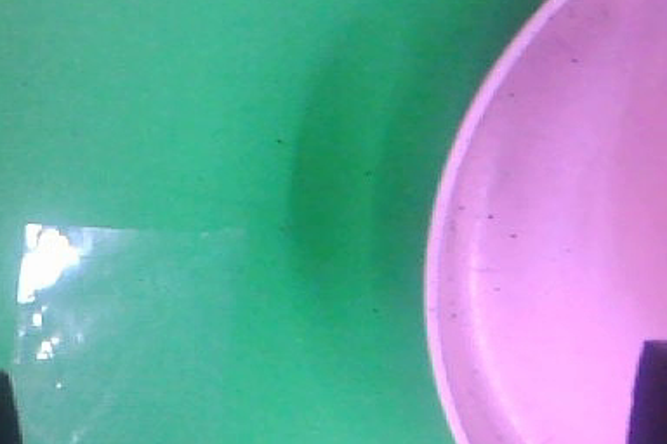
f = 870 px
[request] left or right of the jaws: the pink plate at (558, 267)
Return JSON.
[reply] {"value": "right"}
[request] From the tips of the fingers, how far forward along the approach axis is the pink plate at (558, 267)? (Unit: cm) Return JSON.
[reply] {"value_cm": 11.1}
